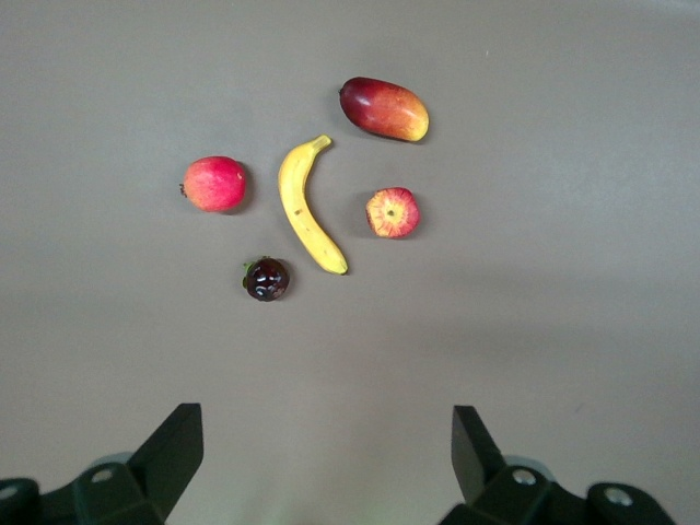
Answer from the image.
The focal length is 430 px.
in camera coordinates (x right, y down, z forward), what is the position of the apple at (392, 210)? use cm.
(4.9, -7.2, 53.9)
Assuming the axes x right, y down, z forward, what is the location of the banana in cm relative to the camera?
(-7.6, -12.9, 55.9)
